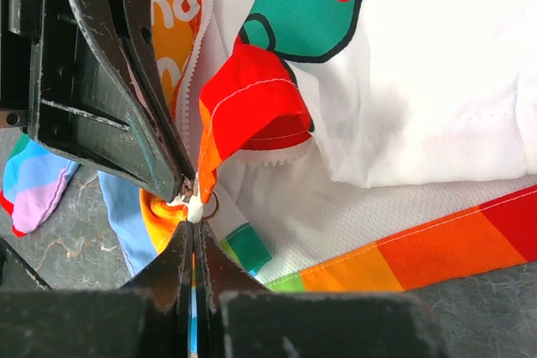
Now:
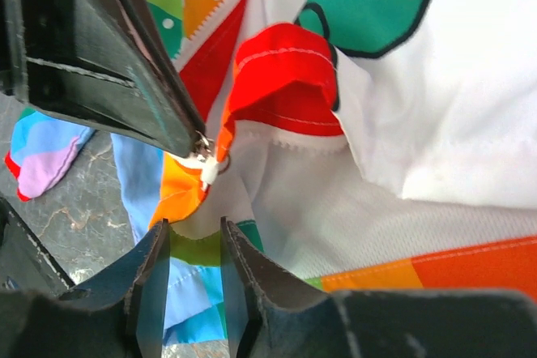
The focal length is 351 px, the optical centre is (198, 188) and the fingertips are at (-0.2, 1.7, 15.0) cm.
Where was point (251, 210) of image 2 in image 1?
[242, 215]
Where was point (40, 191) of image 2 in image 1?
[35, 225]
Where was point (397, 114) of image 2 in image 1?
[347, 111]
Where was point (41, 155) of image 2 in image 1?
[33, 189]
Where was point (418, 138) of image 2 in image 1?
[368, 130]
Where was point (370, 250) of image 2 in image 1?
[340, 240]
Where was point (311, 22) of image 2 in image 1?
[257, 31]
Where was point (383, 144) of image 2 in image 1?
[341, 142]
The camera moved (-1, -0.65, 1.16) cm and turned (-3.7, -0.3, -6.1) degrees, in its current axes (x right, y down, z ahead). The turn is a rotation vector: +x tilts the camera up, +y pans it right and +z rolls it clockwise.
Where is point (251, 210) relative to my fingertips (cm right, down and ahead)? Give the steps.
Match in image 1: (242, 215)
Lens distortion: small
Without the rotation = (242, 215) rotated by (3.7, 0.3, 6.1) degrees = (242, 197)
Disparity in y = 197 - 210 = -13 px
Pixels from centre = 197 - 188 = 9 px
Depth = (focal length * move down - pixels from centre * move ahead) / disparity = (351 * (-0.65) - 9 * 1.16) / (-13) = (-228.15 - 10.44) / (-13) = -238.59 / (-13) = 18.4 cm
Right of the camera = (x - centre x) * depth / focal length = (251 - 198) * 18.4 / 351 = 2.8 cm
Down from the camera = (y - centre y) * depth / focal length = (210 - 188) * 18.4 / 351 = 1.2 cm
From the fingertips = (right, down, depth) - fingertips = (2.8, 1.2, 18.4) - (-0.2, 1.7, 15.0) = (3.0, -0.5, 3.4) cm
Between the fingers? no
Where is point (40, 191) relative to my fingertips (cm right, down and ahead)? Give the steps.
Match in image 1: (35, 225)
Lens distortion: small
Without the rotation = (35, 225) rotated by (3.7, 0.3, 6.1) degrees = (36, 185)
Disparity in y = 185 - 191 = -6 px, too small to triangulate
Depth by eye ≈ 36.2 cm
Right of the camera = (x - centre x) * depth / focal length = (40 - 198) * 36.2 / 351 = -16.3 cm
Down from the camera = (y - centre y) * depth / focal length = (191 - 188) * 36.2 / 351 = 0.3 cm
From the fingertips = (right, down, depth) - fingertips = (-16.3, 0.3, 36.2) - (-0.2, 1.7, 15.0) = (-16.1, -1.4, 21.2) cm
Between the fingers? no
